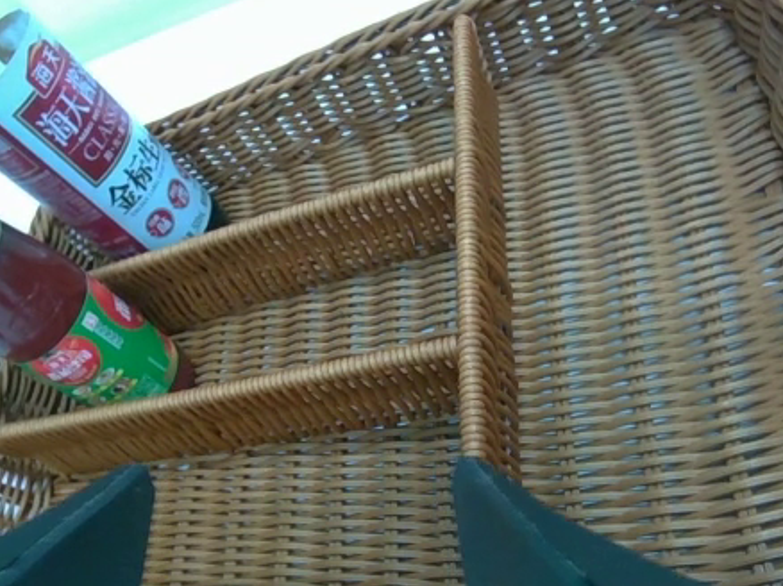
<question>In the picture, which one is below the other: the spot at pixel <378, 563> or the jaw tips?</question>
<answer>the spot at pixel <378, 563></answer>
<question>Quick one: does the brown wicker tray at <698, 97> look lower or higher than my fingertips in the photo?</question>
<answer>higher</answer>
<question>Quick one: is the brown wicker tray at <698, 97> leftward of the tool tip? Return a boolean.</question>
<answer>false</answer>
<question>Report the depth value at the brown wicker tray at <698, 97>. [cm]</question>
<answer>about 29.3 centimetres</answer>
